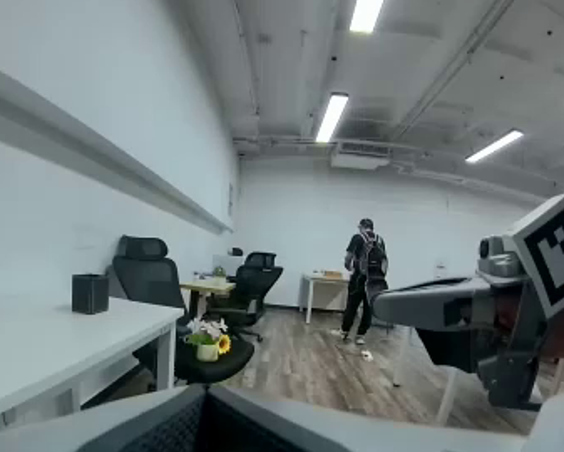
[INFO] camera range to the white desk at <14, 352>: 247 mm
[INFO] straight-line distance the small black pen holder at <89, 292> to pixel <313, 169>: 5024 mm
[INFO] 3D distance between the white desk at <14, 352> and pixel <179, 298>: 1294 mm
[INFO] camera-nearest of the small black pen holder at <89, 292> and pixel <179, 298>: the small black pen holder at <89, 292>
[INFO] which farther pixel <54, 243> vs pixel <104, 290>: pixel <54, 243>
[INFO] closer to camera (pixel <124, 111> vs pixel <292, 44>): pixel <124, 111>
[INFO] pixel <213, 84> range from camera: 2942 mm
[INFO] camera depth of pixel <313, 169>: 5272 mm
